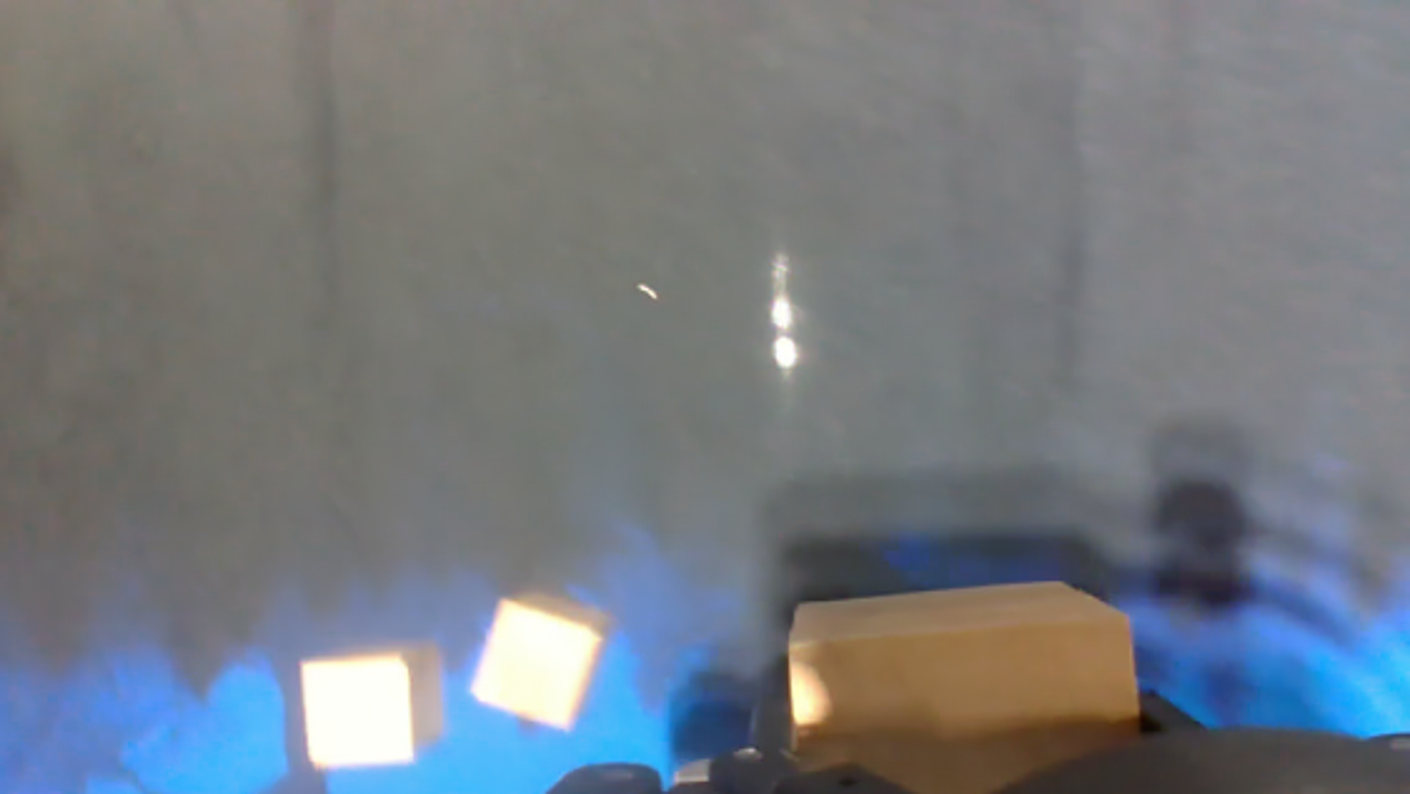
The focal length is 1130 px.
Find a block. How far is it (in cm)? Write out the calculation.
Location: (374, 690)
Edges: (306, 715), (440, 700)
Apparent size = √((440 - 306)² + (715 - 700)²) = 135 px
Actual size ≈ 3.9 cm
Distance from the camera = focal length · actual size / apparent size = 1130 · 3.9 / 135 = 32.6 cm
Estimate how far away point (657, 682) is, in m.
0.358
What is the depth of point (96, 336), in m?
0.359
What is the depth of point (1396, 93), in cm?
33.9
